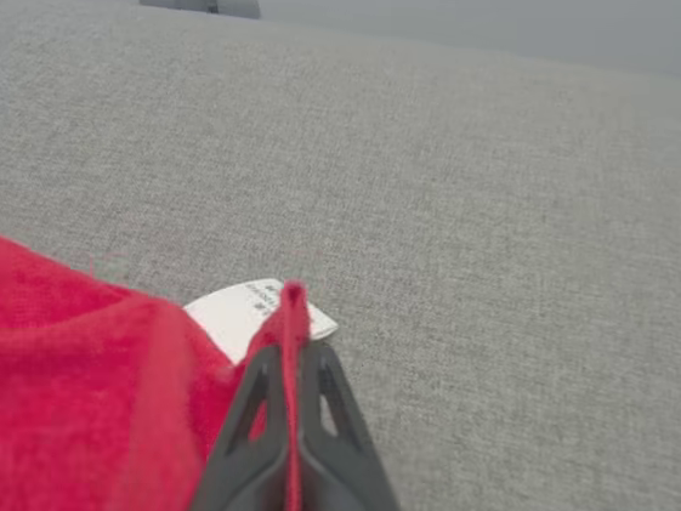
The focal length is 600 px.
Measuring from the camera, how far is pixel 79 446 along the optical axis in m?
0.123

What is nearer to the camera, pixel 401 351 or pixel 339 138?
pixel 401 351

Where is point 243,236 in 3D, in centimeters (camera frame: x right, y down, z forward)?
(-3.0, -0.6, 18.3)

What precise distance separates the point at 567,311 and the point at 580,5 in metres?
0.429

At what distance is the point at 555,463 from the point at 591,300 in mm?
54

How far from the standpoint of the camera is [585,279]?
0.594 feet

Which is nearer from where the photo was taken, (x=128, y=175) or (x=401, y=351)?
(x=401, y=351)

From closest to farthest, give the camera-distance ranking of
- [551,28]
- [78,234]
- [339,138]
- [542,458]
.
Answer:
1. [542,458]
2. [78,234]
3. [339,138]
4. [551,28]

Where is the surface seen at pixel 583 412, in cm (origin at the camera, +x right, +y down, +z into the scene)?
(5.9, 3.9, 15.0)

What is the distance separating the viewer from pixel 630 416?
0.492 feet

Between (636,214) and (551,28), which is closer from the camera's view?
(636,214)

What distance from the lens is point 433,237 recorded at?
0.189 metres

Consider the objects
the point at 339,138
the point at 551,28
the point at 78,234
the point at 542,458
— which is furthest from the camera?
the point at 551,28

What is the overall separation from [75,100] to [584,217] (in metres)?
0.192

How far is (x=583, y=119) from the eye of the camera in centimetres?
24.9

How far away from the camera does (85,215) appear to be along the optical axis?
0.609ft

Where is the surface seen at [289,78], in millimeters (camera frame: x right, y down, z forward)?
(-22, -74, 255)

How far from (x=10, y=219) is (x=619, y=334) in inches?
7.24

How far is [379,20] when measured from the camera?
57.0 cm

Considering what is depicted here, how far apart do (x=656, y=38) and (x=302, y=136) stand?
0.421m

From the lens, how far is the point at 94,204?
0.189 meters

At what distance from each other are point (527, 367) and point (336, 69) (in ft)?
0.530

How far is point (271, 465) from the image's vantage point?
0.073m
